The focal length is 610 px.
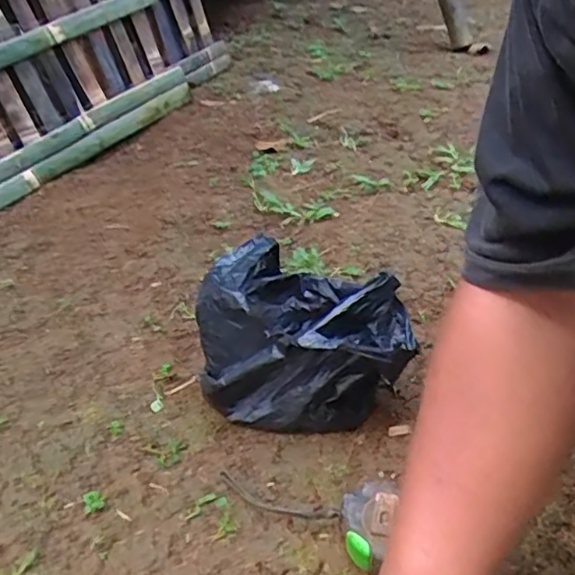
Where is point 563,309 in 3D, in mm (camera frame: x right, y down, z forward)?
(153, 12, 335)

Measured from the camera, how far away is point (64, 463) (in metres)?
0.57

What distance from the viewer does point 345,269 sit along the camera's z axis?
0.76m

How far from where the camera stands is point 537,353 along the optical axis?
33.7 cm

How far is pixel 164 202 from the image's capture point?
2.998 ft

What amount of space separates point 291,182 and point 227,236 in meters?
0.15

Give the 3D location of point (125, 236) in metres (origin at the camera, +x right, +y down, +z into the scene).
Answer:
(-0.231, -0.073, 0.865)

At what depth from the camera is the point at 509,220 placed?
0.30 m

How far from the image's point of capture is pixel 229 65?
130.7 cm

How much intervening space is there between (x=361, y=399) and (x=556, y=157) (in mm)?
332

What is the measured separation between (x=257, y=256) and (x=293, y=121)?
1.863 ft

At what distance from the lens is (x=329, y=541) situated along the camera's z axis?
48.8 centimetres

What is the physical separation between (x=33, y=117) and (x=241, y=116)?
366mm

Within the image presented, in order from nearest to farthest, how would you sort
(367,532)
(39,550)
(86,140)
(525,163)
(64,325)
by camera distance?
(525,163), (367,532), (39,550), (64,325), (86,140)

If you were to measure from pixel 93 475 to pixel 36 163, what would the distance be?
0.63 m

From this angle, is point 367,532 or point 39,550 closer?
point 367,532

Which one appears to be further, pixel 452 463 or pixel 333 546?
pixel 333 546

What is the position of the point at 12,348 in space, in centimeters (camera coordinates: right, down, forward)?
(-32.6, 7.3, 72.0)

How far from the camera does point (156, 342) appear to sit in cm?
70.4

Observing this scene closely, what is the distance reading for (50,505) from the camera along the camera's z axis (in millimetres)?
541

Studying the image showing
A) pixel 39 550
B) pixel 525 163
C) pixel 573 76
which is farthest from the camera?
pixel 39 550

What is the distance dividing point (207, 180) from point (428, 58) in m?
0.66

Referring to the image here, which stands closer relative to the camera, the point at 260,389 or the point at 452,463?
the point at 452,463
